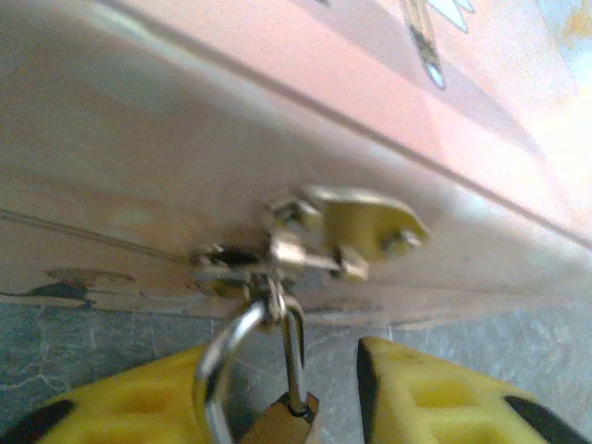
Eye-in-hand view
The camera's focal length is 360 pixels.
Please report the distance between the lens and the little gold padlock located at <282, 421>. In cm, please. Round it. Answer: 9 cm
How far away from the viewer does the pink tin located at <277, 139> sit, in cm? Round it. Answer: 3 cm
Given 4.8 cm, is point <464, 313> nearer the camera than that? Answer: nope
Checking: how far is point <258, 376> from my camera right now, in cm? Round it. Answer: 11 cm
How far back from the lens is point <571, 239>, in cm? Round it. Answer: 6 cm
Does point <531, 166> appear closer to the camera than point <60, 376> in this picture? Answer: yep
So which is further, point <364, 246> or point <567, 39>? Answer: point <567, 39>
